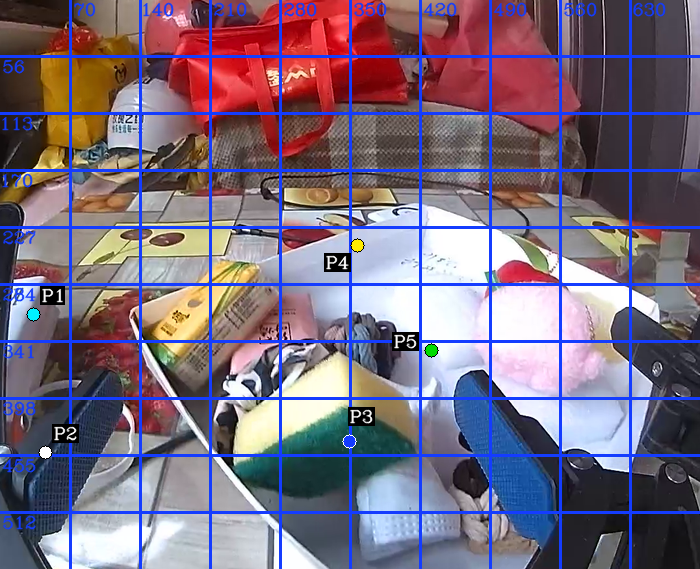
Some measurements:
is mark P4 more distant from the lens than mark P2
Yes

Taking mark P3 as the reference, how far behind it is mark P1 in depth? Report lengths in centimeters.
8.3 centimetres

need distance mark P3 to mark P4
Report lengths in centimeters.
22.3 centimetres

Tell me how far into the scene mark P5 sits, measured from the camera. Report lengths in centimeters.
25.9 centimetres

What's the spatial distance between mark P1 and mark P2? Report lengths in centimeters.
20.6 centimetres

